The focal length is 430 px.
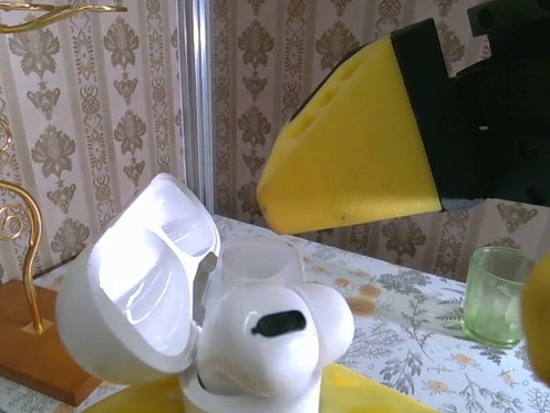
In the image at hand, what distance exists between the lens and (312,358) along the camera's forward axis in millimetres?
60

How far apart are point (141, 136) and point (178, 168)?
11.9 cm

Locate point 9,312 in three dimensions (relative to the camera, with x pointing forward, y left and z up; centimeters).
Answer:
(47.0, 30.6, -12.2)

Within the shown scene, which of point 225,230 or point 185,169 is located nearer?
point 225,230

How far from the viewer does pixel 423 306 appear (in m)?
0.55

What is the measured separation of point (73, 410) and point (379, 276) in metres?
0.42

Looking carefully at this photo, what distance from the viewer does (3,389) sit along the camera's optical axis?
0.39 meters

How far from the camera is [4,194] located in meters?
0.53

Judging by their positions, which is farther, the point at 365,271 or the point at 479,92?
the point at 365,271

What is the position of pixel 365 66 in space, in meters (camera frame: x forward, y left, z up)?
(0.129, -0.026, 0.040)

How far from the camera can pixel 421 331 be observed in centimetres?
50.3

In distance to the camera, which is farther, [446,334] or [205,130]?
[205,130]

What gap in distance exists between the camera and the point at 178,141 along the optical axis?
80.4cm

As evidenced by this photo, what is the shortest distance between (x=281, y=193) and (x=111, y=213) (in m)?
0.63

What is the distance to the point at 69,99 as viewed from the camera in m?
0.59

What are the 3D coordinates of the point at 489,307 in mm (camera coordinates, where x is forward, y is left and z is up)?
(467, -229, -108)

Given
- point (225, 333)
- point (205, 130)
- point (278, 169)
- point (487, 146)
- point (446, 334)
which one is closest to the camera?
point (225, 333)

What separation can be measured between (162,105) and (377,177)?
0.68m

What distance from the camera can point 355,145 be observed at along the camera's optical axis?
130mm

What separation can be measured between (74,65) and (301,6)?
34.0cm

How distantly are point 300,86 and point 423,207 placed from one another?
0.59m

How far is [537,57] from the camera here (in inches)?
4.82

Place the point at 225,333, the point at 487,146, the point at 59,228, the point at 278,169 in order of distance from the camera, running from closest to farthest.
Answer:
the point at 225,333
the point at 278,169
the point at 487,146
the point at 59,228
